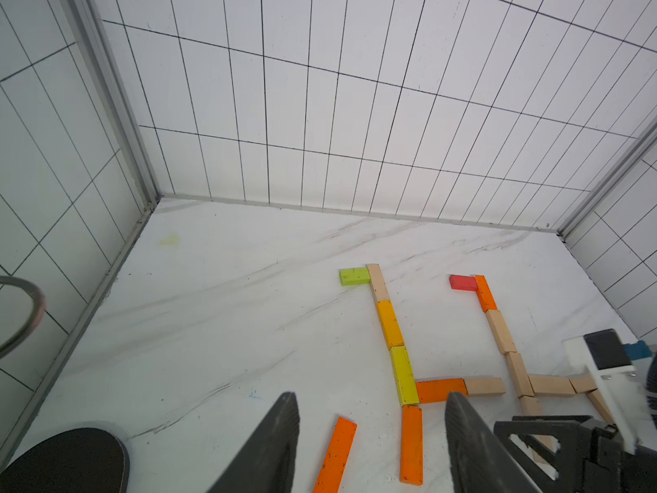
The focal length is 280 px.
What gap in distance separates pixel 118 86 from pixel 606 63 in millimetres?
949

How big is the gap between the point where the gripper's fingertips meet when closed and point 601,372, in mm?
268

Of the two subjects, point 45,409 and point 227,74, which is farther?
point 227,74

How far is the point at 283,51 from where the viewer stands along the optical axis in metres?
0.512

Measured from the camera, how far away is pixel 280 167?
0.664 metres

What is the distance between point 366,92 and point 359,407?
1.768 feet

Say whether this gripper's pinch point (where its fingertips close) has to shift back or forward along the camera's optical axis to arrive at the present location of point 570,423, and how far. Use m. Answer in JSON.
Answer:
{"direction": "forward", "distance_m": 0.125}

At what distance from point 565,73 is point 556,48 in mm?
61

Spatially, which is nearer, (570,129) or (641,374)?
(641,374)

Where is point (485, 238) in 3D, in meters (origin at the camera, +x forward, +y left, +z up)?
(0.717, -0.440, 0.020)

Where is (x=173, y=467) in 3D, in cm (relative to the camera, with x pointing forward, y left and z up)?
(36.5, 18.4, -25.1)

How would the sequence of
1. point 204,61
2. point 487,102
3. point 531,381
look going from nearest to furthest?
1. point 531,381
2. point 204,61
3. point 487,102

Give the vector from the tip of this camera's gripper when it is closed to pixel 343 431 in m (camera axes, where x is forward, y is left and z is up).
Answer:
(0.295, -0.010, -0.192)

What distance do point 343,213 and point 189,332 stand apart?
0.416 meters

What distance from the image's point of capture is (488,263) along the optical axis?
0.656 meters

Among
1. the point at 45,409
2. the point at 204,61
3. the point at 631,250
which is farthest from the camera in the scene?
the point at 631,250

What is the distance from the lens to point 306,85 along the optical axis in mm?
548

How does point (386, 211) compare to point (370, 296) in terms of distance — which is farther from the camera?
point (386, 211)

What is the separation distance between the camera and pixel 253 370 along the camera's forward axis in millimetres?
444

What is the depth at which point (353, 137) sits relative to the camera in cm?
61.5

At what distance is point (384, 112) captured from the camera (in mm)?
579

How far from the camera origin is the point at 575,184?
702mm

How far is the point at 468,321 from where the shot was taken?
1.769ft

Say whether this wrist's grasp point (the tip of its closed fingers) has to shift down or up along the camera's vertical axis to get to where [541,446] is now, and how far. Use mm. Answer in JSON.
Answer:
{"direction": "down", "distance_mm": 138}

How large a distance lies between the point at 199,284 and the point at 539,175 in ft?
2.787

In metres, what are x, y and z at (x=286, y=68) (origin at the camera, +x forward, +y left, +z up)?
(0.529, 0.072, 0.308)

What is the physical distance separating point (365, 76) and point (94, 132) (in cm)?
48.5
